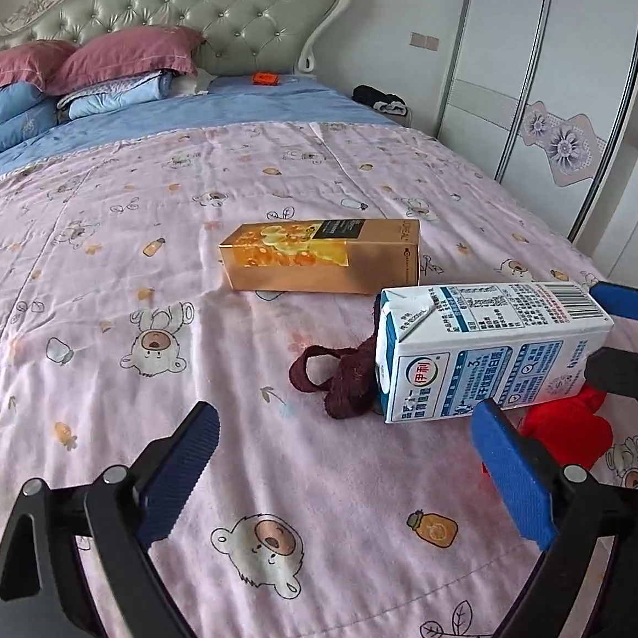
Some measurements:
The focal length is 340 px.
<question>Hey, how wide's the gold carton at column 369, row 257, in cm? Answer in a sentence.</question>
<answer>The gold carton at column 369, row 257 is approximately 4.6 centimetres in width.</answer>
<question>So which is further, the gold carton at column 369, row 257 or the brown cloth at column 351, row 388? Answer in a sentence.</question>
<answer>Of the pair the gold carton at column 369, row 257 and the brown cloth at column 351, row 388, the one farther out is the gold carton.</answer>
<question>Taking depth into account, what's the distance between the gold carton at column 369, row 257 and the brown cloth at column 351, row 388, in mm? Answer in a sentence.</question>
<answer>The gold carton at column 369, row 257 and the brown cloth at column 351, row 388 are 76 millimetres apart.</answer>
